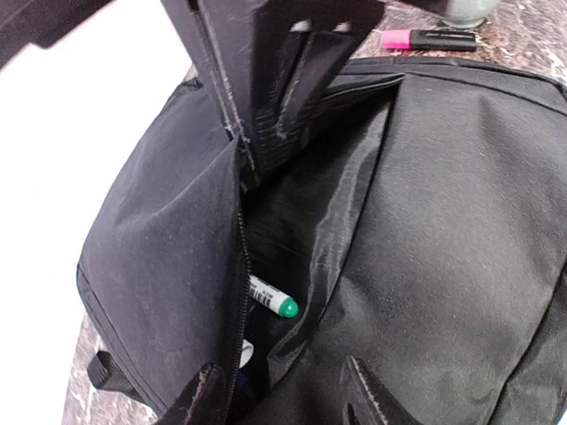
From the lens, the green-capped marker at pixel 273,298 is about 6.4 inches away.
With point 255,44 set to zero depth, point 507,343 sits at 1.4 inches.
From the viewpoint of this photo, point 325,150 is 6.6 inches away.
Between point 360,367 and point 400,200, the lens is nearest to point 360,367.
Point 410,313 has a depth from the camera of 5.0 inches.
The distance from point 410,313 to point 507,343 is 2.0 inches.
Point 120,66 sits 18.5 inches from the camera.
Straight-line distance, point 120,66 to the green-capped marker at pixel 273,298: 20.9 inches.
